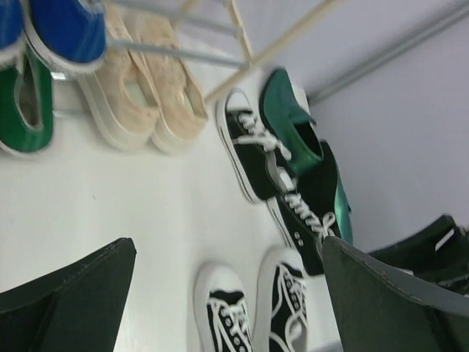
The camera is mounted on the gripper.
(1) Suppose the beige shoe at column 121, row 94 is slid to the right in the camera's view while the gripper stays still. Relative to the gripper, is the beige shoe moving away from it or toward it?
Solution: toward it
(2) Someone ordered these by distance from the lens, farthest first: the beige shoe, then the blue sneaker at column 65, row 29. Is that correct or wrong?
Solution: correct
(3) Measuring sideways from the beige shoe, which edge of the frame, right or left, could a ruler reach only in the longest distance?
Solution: right
